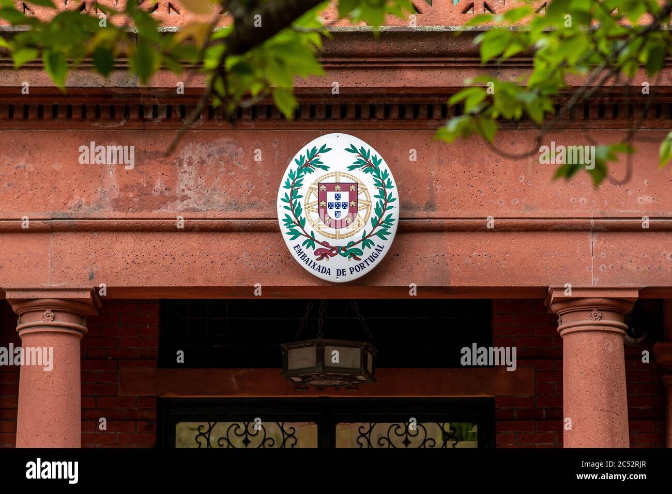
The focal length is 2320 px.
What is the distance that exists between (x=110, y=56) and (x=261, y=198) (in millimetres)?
8132

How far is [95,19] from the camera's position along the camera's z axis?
1092 cm

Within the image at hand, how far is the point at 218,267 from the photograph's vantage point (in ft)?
59.8

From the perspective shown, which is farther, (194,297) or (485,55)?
(194,297)

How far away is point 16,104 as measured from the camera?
18.6 m

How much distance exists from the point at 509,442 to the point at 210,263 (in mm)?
5029

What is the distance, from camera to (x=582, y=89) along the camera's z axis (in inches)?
452

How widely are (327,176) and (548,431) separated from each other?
5.20 metres

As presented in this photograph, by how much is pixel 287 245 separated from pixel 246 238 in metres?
0.48

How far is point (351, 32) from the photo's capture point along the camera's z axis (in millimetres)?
18187

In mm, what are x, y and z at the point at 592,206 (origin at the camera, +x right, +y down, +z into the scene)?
(2032, -321, 18344)

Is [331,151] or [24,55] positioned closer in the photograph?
[24,55]

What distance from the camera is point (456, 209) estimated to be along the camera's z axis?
1839cm

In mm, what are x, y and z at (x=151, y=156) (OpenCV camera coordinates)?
(-1476, -727, 18562)

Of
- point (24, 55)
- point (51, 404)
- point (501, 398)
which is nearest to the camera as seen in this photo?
point (24, 55)

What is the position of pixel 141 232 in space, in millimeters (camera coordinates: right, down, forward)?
(-1541, -113, 18344)

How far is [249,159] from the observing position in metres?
18.5

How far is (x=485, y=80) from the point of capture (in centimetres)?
1201

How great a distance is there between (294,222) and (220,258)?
73 centimetres

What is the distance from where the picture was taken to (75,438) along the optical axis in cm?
1753

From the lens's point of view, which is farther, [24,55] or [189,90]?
[189,90]

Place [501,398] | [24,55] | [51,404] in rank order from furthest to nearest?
1. [501,398]
2. [51,404]
3. [24,55]
